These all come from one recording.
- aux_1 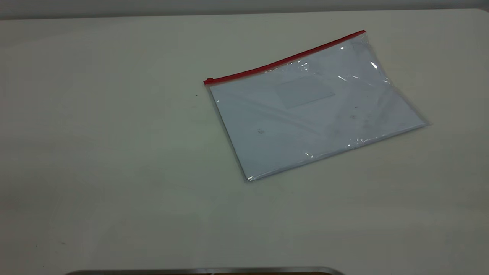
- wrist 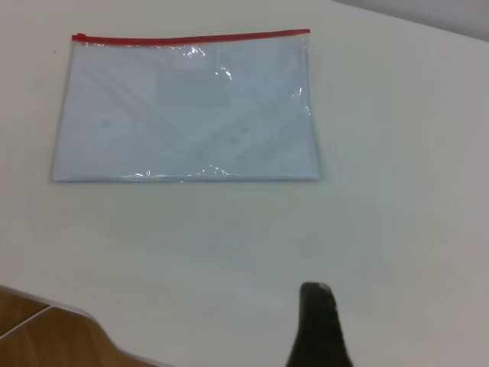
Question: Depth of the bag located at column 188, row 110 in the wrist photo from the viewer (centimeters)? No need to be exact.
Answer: 60cm

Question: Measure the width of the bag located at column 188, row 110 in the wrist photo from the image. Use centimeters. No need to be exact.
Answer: 32cm

